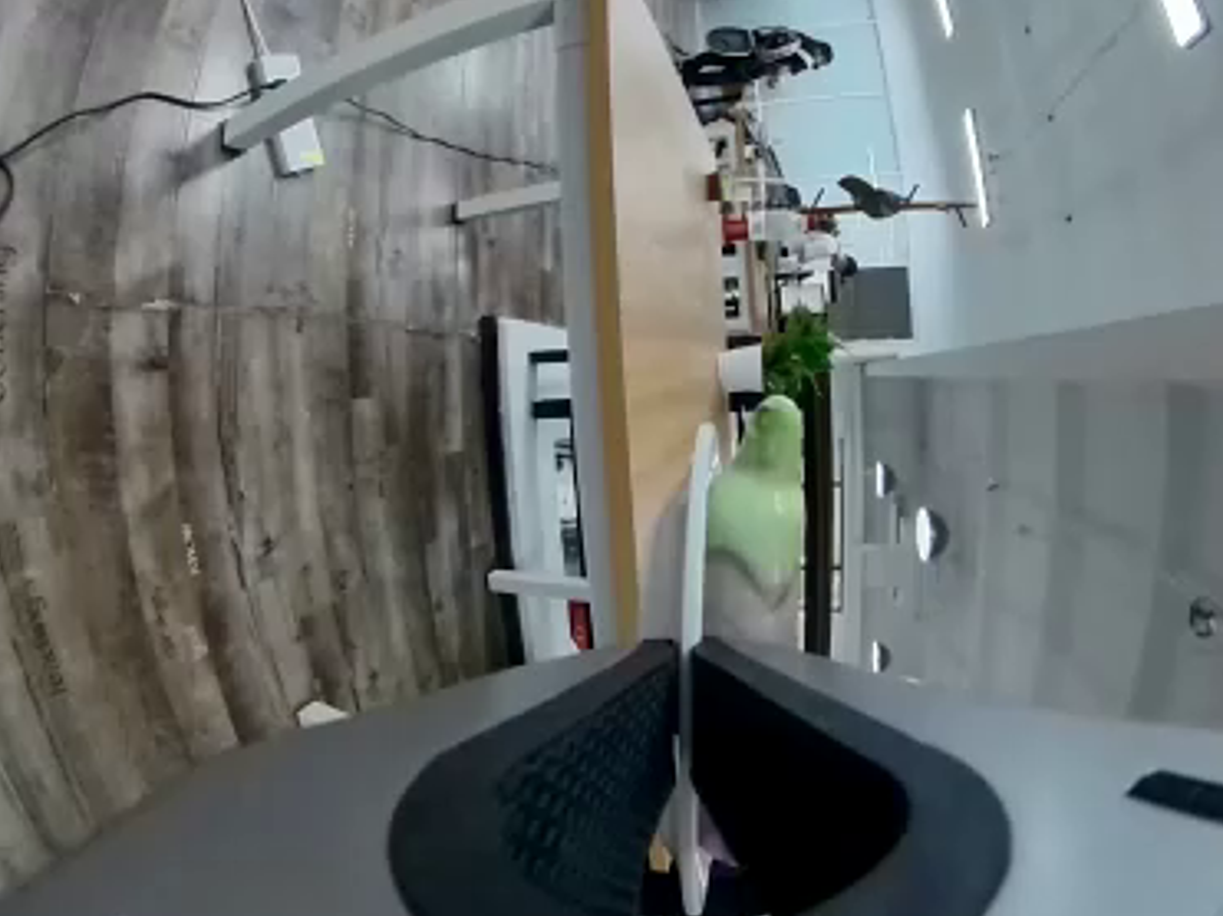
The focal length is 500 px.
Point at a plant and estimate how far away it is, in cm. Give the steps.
Location: (802, 350)
Edges: (764, 388), (825, 328)
Size in pixels = sqrt((825 - 764)^2 + (388 - 328)^2) = 86 px
True size: about 17.8 cm
Depth = focal length * true size / size in pixels = 500 * 17.8 / 86 = 103.5 cm
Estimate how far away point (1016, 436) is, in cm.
487.3
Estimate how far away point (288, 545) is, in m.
0.772
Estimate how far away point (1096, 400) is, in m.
3.520
